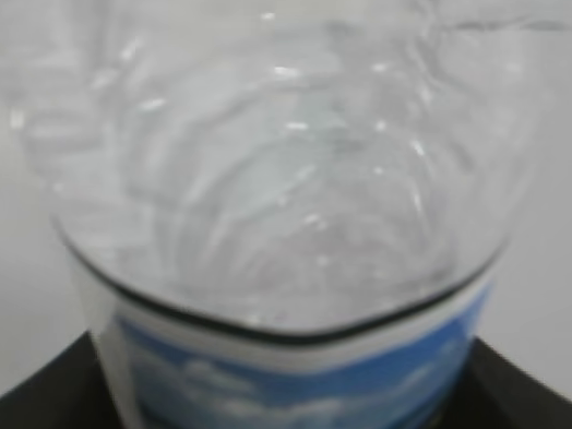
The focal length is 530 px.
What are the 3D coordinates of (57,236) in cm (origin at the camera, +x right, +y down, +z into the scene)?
(-9.3, 0.9, 21.6)

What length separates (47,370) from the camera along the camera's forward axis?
0.084m

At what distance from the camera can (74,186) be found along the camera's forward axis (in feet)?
0.731

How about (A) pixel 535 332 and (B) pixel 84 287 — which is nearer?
(B) pixel 84 287

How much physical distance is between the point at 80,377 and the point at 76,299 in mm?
157

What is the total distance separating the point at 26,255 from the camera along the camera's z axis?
0.207 metres

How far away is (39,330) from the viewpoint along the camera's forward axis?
0.216m

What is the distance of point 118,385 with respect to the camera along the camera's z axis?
0.089 m

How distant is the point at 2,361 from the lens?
20.5cm

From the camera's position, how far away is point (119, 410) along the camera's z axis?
9.0 cm

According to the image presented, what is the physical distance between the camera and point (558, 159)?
304 millimetres

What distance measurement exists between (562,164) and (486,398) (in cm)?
26.6

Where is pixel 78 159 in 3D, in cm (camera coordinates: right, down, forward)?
(-8.8, -2.3, 22.5)

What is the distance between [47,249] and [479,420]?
18.7cm

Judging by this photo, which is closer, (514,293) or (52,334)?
(52,334)

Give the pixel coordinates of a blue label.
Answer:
(309, 398)

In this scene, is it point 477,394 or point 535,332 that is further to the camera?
point 535,332

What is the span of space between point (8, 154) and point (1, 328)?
0.065 m
